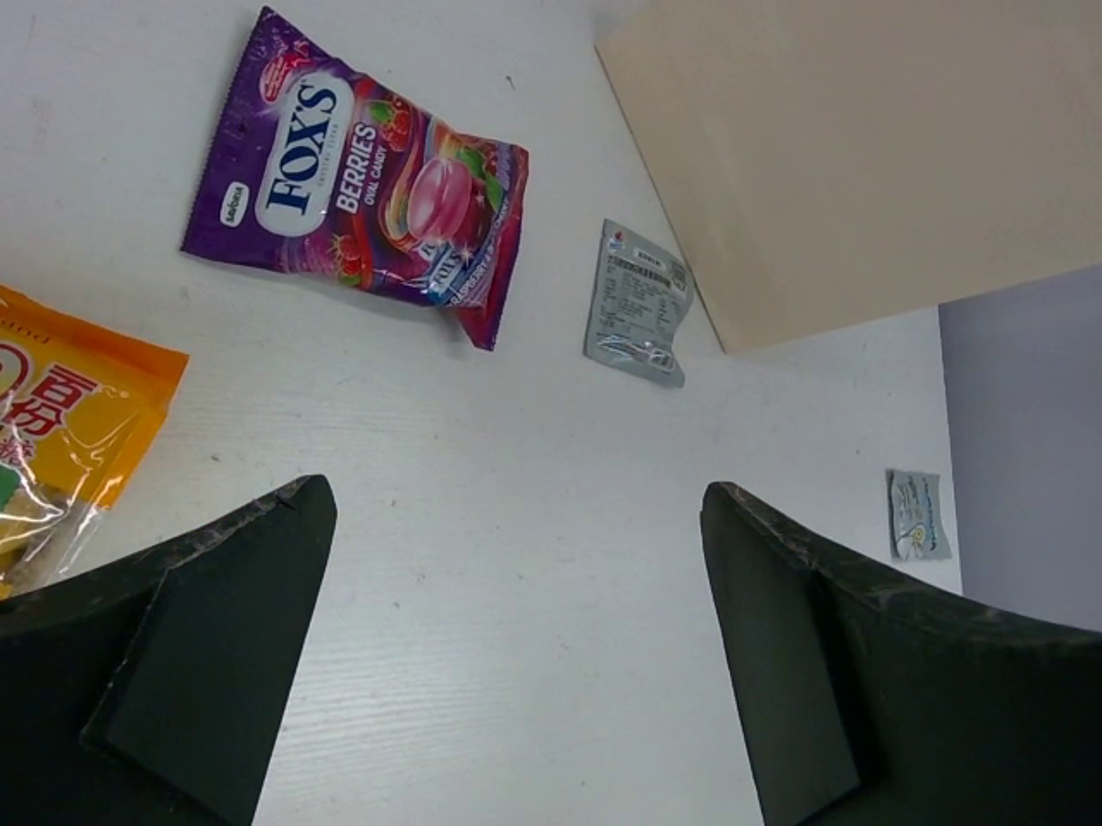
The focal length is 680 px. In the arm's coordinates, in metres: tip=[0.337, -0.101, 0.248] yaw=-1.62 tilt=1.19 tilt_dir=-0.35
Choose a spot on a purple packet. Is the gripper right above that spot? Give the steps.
Purple packet: at (334, 181)
Where the gripper would land: (252, 529)
Error right in the image: about 0.016 m
Error up in the image: about 0.177 m
Image right, in the arm's axes = (cos(yaw), sin(yaw)) = (cos(-1.62), sin(-1.62)) = (-0.049, -0.999)
Image up, in the arm's axes = (-sin(yaw), cos(yaw)) = (0.999, -0.049)
Move = error right * image right + error up * image up = 0.016 * (-0.049, -0.999) + 0.177 * (0.999, -0.049) = (0.176, -0.025) m
Goal = tip + move = (0.337, -0.101) + (0.176, -0.025) = (0.513, -0.126) m
Distance to move = sqrt(0.176^2 + (-0.025)^2) = 0.178 m
Lined up (within 0.02 m)? 0.178 >= 0.02, so no
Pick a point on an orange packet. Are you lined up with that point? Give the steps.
Orange packet: at (86, 391)
Where the gripper would land: (252, 529)
Error right in the image: about -0.077 m
Error up in the image: about 0.046 m
Image right, in the arm's axes = (cos(yaw), sin(yaw)) = (cos(-1.62), sin(-1.62)) = (-0.049, -0.999)
Image up, in the arm's axes = (-sin(yaw), cos(yaw)) = (0.999, -0.049)
Move = error right * image right + error up * image up = -0.077 * (-0.049, -0.999) + 0.046 * (0.999, -0.049) = (0.050, 0.075) m
Goal = tip + move = (0.337, -0.101) + (0.050, 0.075) = (0.387, -0.026) m
Distance to move = sqrt(0.050^2 + 0.075^2) = 0.090 m
Lined up (within 0.02 m)? 0.090 >= 0.02, so no
